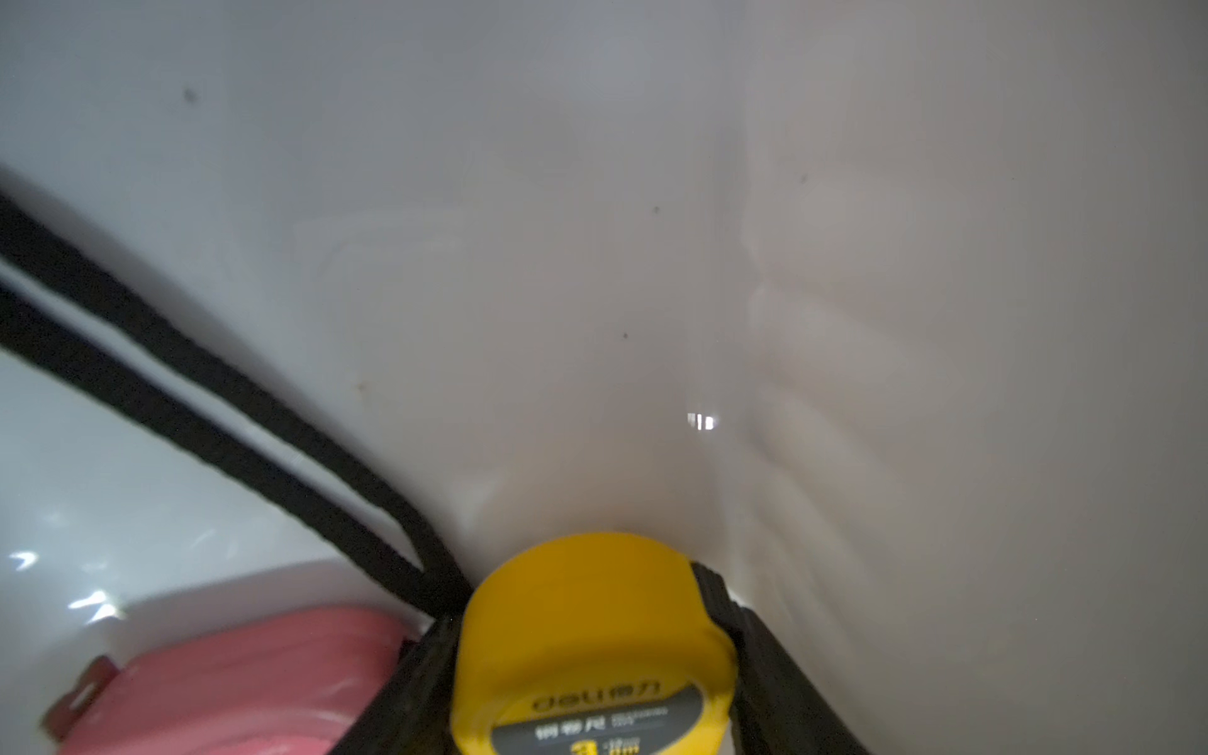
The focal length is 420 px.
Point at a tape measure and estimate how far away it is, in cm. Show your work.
Pixel: (598, 662)
Edge pixels: (460, 643), (733, 643)
Size in the image = 733 − 460 = 273 px
Physical size ≈ 4.8 cm
Distance = focal length × physical size / size in the image = 420 × 4.8 / 273 = 7.4 cm
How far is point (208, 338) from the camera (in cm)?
6.6
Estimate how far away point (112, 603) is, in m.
0.087
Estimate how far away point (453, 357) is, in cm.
7.1
